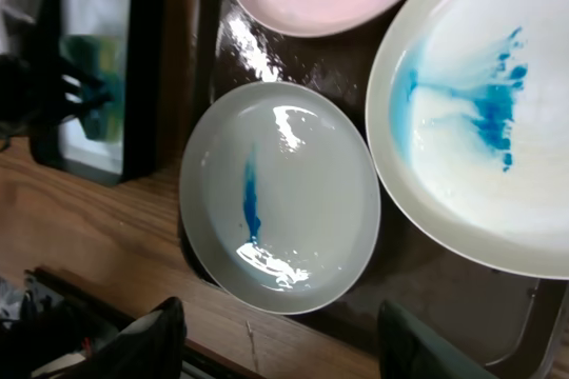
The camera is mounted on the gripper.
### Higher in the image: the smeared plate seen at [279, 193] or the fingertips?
The smeared plate seen at [279, 193]

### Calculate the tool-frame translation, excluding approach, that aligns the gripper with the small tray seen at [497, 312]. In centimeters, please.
Right by 13.7 centimeters, then down by 8.9 centimeters

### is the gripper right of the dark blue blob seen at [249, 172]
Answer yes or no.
Yes

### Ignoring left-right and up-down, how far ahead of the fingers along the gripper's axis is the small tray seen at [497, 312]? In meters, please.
0.092 meters

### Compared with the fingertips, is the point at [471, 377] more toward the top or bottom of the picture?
Bottom

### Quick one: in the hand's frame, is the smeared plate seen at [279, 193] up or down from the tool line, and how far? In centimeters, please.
Down by 5.1 centimeters

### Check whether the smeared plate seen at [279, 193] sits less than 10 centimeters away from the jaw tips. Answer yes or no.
No

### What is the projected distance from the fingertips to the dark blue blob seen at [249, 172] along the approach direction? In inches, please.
8.1 inches

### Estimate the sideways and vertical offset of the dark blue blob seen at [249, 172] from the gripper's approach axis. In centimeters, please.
Left by 2.8 centimeters, then down by 4.0 centimeters

